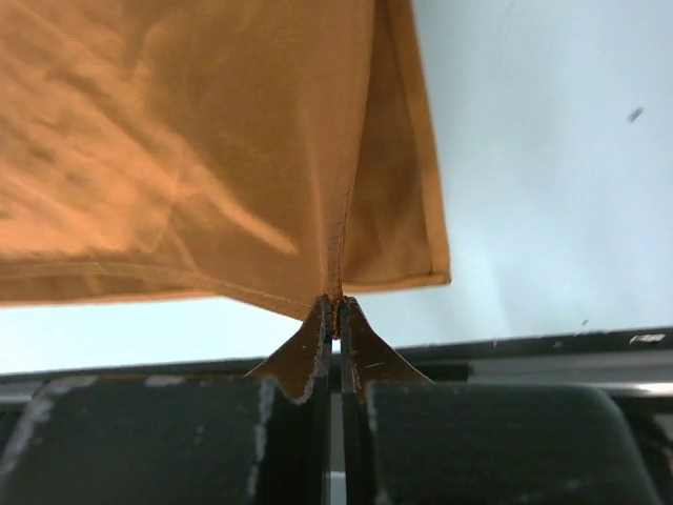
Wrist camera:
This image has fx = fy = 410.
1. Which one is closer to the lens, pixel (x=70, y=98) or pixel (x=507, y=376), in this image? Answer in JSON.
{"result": "pixel (x=70, y=98)"}
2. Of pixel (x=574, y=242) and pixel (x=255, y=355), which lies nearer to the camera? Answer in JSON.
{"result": "pixel (x=574, y=242)"}
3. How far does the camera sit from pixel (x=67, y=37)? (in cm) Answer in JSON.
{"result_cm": 16.4}
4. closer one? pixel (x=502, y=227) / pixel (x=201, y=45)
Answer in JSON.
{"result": "pixel (x=201, y=45)"}
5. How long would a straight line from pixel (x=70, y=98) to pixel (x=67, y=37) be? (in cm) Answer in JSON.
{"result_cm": 2.6}
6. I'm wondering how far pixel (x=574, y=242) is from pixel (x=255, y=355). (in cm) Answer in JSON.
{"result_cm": 22.1}
